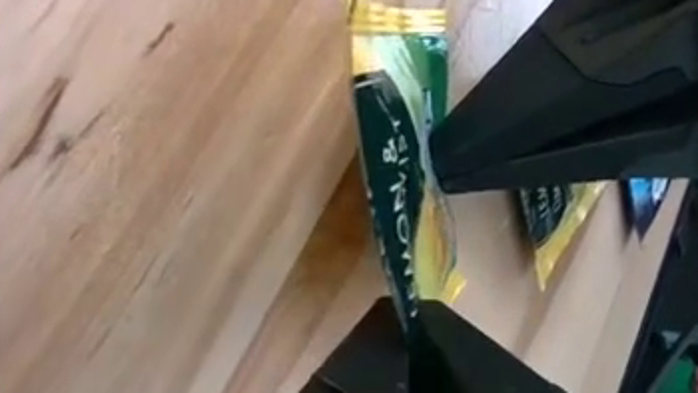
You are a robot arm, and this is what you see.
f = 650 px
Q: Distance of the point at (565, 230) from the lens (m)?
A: 0.200 m.
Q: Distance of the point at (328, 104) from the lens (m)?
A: 0.117 m.
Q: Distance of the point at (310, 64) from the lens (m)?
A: 0.112 m.
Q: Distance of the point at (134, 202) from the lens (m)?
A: 0.090 m.
